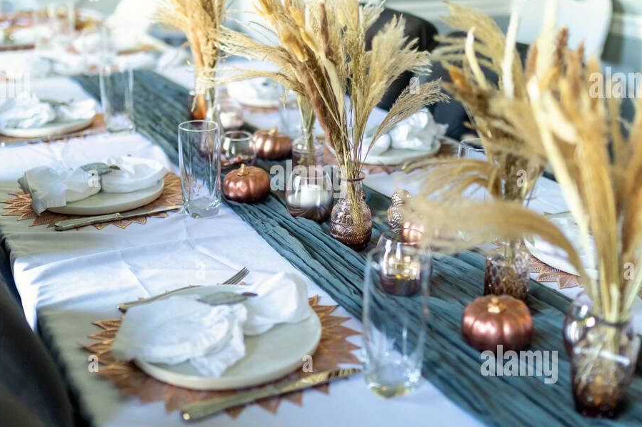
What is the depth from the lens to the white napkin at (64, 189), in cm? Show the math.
Edges: (26, 193), (96, 172)
True span parallel to the image plane ≈ 14.5 cm
Apparent span = sqrt((96 - 26)^2 + (193 - 172)^2) = 73 px
Focal length ≈ 810 px
Depth = focal length * true span / apparent span = 810 * 14.5 / 73 = 160.9 cm
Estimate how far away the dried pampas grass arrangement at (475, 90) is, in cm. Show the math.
Edges: (470, 7), (456, 193)
True span parallel to the image plane ≈ 24.9 cm
Apparent span = sqrt((470 - 456)^2 + (193 - 7)^2) = 187 px
Depth = focal length * true span / apparent span = 810 * 24.9 / 187 = 107.9 cm
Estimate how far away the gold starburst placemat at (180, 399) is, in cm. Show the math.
Edges: (97, 375), (359, 347)
True span parallel to the image plane ≈ 34.7 cm
Apparent span = sqrt((359 - 97)^2 + (375 - 347)^2) = 263 px
Depth = focal length * true span / apparent span = 810 * 34.7 / 263 = 106.9 cm
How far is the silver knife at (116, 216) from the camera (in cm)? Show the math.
Edges: (53, 227), (180, 207)
True span parallel to the image plane ≈ 24.6 cm
Apparent span = sqrt((180 - 53)^2 + (227 - 207)^2) = 129 px
Depth = focal length * true span / apparent span = 810 * 24.6 / 129 = 154.5 cm
